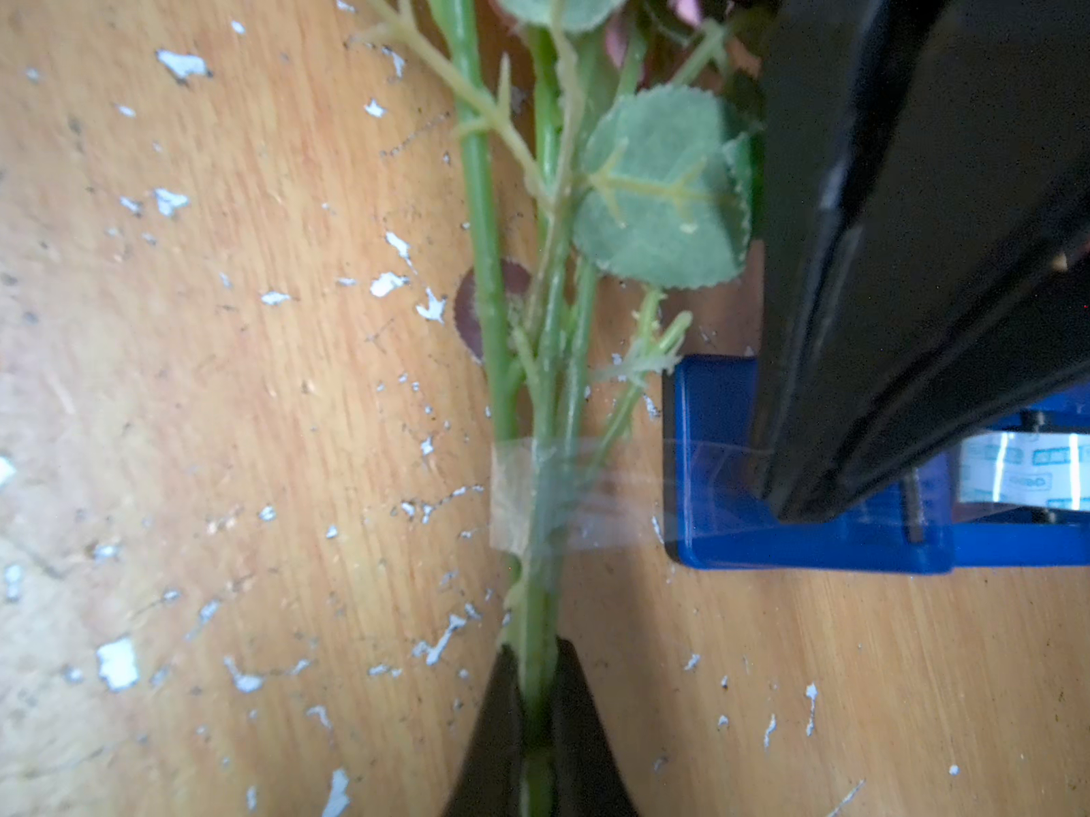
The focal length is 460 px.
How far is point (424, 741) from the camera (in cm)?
10.7
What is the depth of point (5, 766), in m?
0.08
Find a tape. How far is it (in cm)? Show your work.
Pixel: (1065, 463)
Edges: (1052, 508), (1058, 433)
Apparent span = sqrt((1058 - 1052)**2 + (508 - 433)**2) = 75 px
Real span ~ 2.1 cm
Depth = focal length * real span / apparent span = 460 * 2.1 / 75 = 12.9 cm
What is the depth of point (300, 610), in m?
0.10
